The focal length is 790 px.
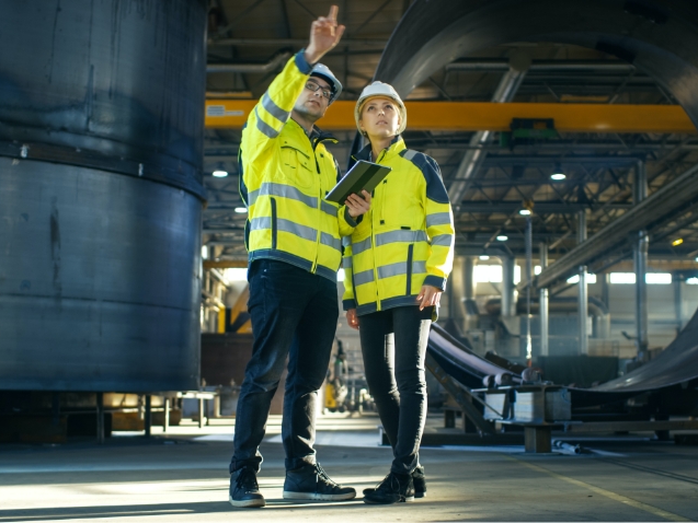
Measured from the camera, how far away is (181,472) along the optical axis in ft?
12.6

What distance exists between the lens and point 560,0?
235 inches

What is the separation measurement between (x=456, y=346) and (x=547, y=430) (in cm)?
182

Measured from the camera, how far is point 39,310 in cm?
561

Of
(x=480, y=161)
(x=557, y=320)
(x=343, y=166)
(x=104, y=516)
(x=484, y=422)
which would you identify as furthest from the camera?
(x=557, y=320)

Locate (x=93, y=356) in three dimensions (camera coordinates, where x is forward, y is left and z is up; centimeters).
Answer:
(587, 188, -70)

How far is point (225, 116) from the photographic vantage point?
1141 cm

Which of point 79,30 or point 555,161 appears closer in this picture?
point 79,30

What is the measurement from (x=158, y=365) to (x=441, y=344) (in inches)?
89.2

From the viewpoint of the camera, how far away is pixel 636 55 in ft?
21.8

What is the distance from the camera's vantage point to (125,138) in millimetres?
6174

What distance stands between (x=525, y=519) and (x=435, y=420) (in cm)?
972

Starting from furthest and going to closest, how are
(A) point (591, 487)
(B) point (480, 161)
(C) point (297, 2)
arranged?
(B) point (480, 161) → (C) point (297, 2) → (A) point (591, 487)

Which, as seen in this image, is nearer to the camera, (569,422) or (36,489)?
(36,489)

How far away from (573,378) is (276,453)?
1692cm

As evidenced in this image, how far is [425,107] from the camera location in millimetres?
12435

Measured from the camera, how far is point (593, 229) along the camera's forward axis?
1083 inches

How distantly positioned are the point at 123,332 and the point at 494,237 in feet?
72.6

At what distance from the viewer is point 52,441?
6280 millimetres

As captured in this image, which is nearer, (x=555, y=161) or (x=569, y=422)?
(x=569, y=422)

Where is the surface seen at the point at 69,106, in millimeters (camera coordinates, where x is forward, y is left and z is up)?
(5907, 2072, 1151)

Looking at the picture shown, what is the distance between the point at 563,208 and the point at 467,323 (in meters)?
6.35

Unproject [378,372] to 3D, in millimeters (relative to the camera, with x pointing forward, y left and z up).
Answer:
(2894, -109, -410)
